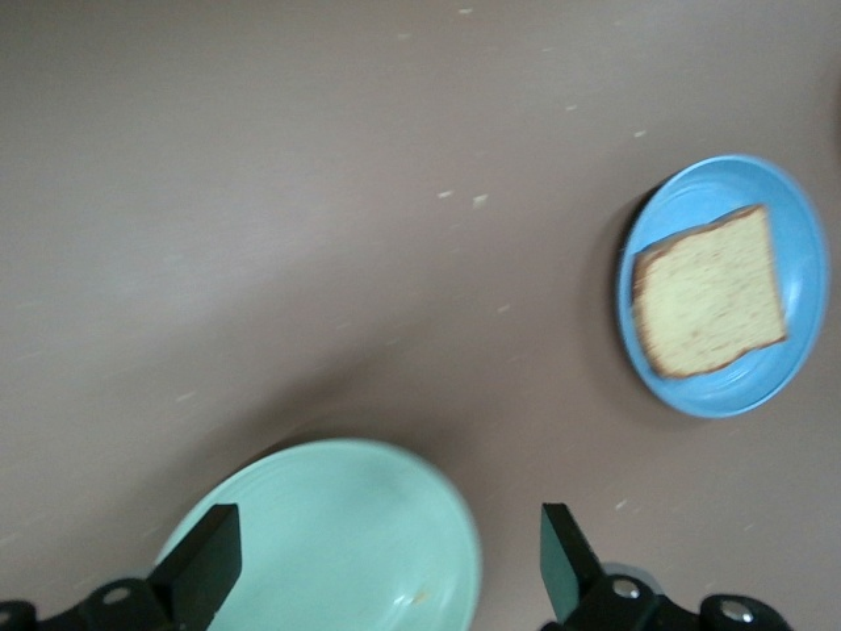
If the camera turned away from the brown crust near column 655, row 250 by mistake, from which edge of the view would the brown crust near column 655, row 250 leave, left or right? Right.
If you had to point to where the bread slice near column 707, row 308 isn't, would you point right or left of centre? Left.
Measuring the gap starting at the brown crust near column 655, row 250 and ending at the gripper, which direction would the ruler point, from the camera's view, right or left? Left.
